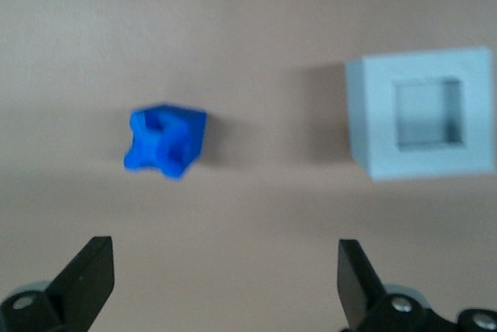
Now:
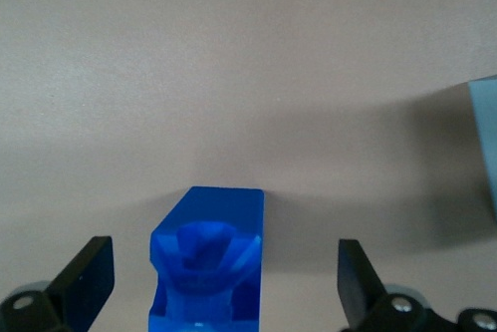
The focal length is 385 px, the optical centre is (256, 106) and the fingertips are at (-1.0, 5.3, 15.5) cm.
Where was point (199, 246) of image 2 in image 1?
[157, 123]
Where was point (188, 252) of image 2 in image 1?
[150, 125]
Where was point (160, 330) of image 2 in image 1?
[131, 160]
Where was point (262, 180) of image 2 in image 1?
[206, 105]
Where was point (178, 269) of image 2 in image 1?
[144, 130]
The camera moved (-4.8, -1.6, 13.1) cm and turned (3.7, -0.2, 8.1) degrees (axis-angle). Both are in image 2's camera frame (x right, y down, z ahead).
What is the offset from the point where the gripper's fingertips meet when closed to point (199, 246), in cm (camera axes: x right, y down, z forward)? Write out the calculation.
Match in image 1: (157, 123)
Lens distortion: small
Corrected for the turn = (157, 123) rotated by (-3.7, 0.2, -8.1) degrees = (163, 162)
Shift in y = 162 − 246 = -84 px
Pixels from centre = 162 − 106 = 56 px
Depth = (focal length × move down − pixels from centre × move ahead) / shift = (385 × (-1.6) − 56 × 13.1) / (-84) = (-616 − 733.6) / (-84) = -1349.6 / (-84) = 16.1 cm
Right of the camera = (x − centre x) × depth / focal length = (199 − 256) × 16.1 / 385 = -2.4 cm
Down from the camera = (y − centre y) × depth / focal length = (246 − 106) × 16.1 / 385 = 5.9 cm
From the fingertips = (right, down, depth) − fingertips = (-2.4, 5.9, 16.1) − (-1.0, 5.3, 15.5) = (-1.4, 0.6, 0.6) cm
Would the fingertips close on that exact spot? maybe
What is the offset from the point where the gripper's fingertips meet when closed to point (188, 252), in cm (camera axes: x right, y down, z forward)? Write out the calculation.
Match in image 1: (150, 125)
Lens distortion: small
Corrected for the turn = (150, 125) rotated by (-3.7, 0.2, -8.1) degrees = (156, 165)
Shift in y = 165 − 252 = -87 px
Pixels from centre = 165 − 106 = 59 px
Depth = (focal length × move down − pixels from centre × move ahead) / shift = (385 × (-1.6) − 59 × 13.1) / (-87) = (-616 − 772.9) / (-87) = -1388.9 / (-87) = 16.0 cm
Right of the camera = (x − centre x) × depth / focal length = (188 − 256) × 16.0 / 385 = -2.8 cm
Down from the camera = (y − centre y) × depth / focal length = (252 − 106) × 16.0 / 385 = 6.1 cm
From the fingertips = (right, down, depth) − fingertips = (-2.8, 6.1, 16.0) − (-1.0, 5.3, 15.5) = (-1.8, 0.8, 0.5) cm
Would the fingertips close on that exact spot? yes
